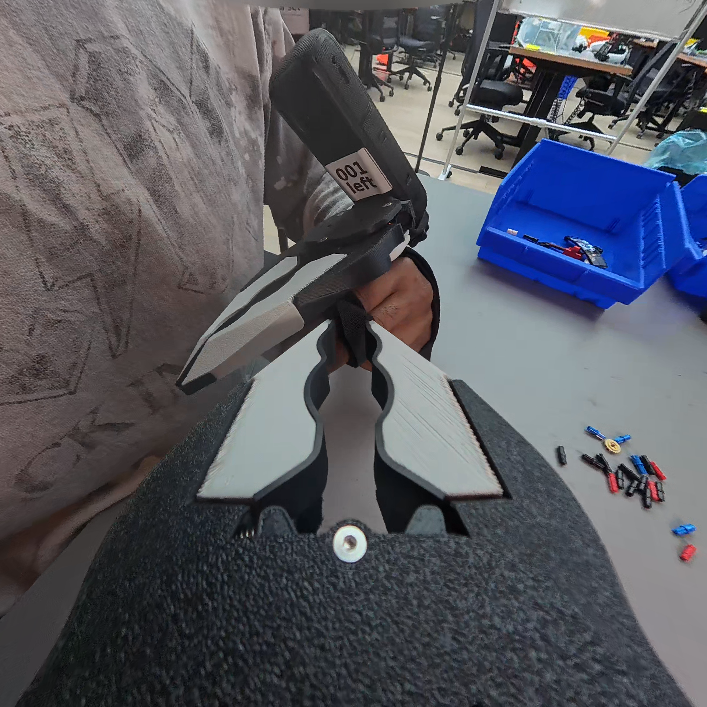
Q: From where the camera stands, is the grey table at (516, 363) or the blue bin at (573, 229) closer? Tell me briefly.
A: The grey table.
Q: From where the camera stands, is point (0, 199) or point (303, 206) closer? Tell me briefly.
A: Point (0, 199).
Q: From where the camera stands, is point (563, 554) or point (687, 164) closer? Tell me briefly.
A: Point (563, 554).
Q: From where the camera stands, is point (55, 527) or point (117, 623) closer? Tell me briefly.
A: Point (117, 623).
